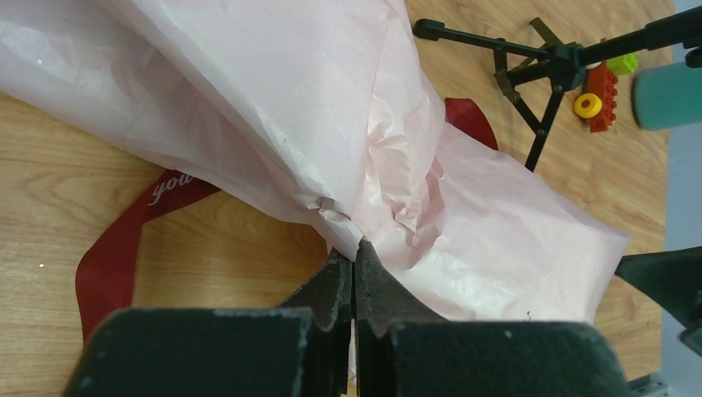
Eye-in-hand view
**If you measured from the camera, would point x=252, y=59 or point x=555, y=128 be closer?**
point x=252, y=59

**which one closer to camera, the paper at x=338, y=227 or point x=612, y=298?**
the paper at x=338, y=227

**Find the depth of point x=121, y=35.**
14.2 cm

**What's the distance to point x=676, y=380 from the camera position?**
66.2 cm

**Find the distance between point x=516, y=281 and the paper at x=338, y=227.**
10.9 cm

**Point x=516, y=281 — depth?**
17.6 cm

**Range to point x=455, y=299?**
16.0 cm

